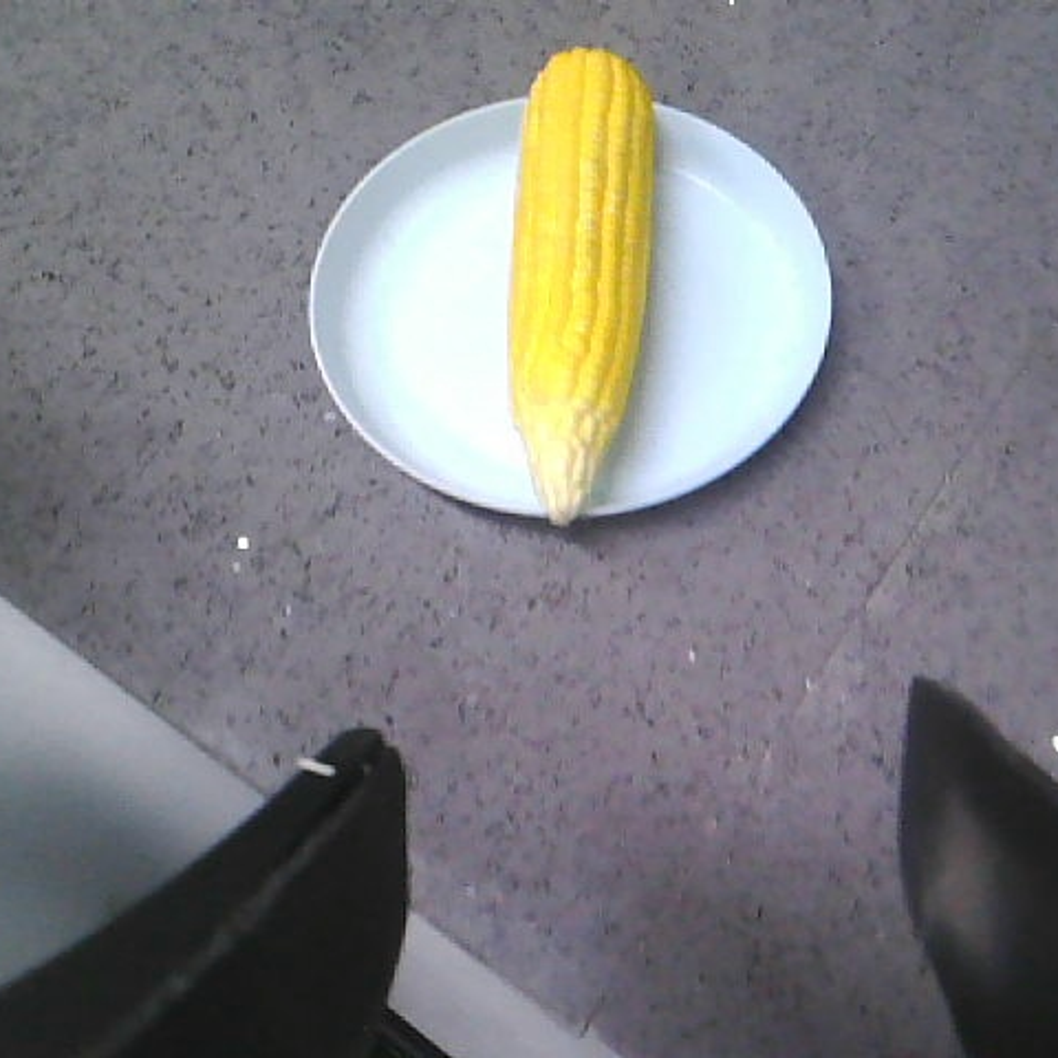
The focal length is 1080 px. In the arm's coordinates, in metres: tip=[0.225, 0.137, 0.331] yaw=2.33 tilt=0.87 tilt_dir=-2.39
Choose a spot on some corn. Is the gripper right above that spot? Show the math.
Corn: at (589, 122)
Going straight down, the gripper lands at: (661, 994)
Error right in the image ≈ -0.018 m
Error up in the image ≈ 0.270 m
Image right, in the arm's axes = (cos(yaw), sin(yaw)) = (cos(2.33), sin(2.33)) = (-0.688, 0.725)
Image up, in the arm's axes = (-sin(yaw), cos(yaw)) = (-0.725, -0.688)
Move = error right × image right + error up × image up = -0.018 × (-0.688, 0.725) + 0.270 × (-0.725, -0.688) = (-0.183, -0.199) m
Target = tip + move = (0.225, 0.137) + (-0.183, -0.199) = (0.042, -0.062) m
Length of the move = √((-0.183)² + (-0.199)²) = 0.270 m
Lined up (within 0.02 m)? 0.270 ≥ 0.02, so no
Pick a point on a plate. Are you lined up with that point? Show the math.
Plate: at (408, 298)
Going straight down, the gripper lands at: (661, 994)
Error right in the image ≈ -0.087 m
Error up in the image ≈ 0.235 m
Image right, in the arm's axes = (cos(yaw), sin(yaw)) = (cos(2.33), sin(2.33)) = (-0.688, 0.725)
Image up, in the arm's axes = (-sin(yaw), cos(yaw)) = (-0.725, -0.688)
Move = error right × image right + error up × image up = -0.087 × (-0.688, 0.725) + 0.235 × (-0.725, -0.688) = (-0.111, -0.225) m
Target = tip + move = (0.225, 0.137) + (-0.111, -0.225) = (0.114, -0.088) m
Length of the move = √((-0.111)² + (-0.225)²) = 0.251 m
Lined up (within 0.02 m)? 0.251 ≥ 0.02, so no
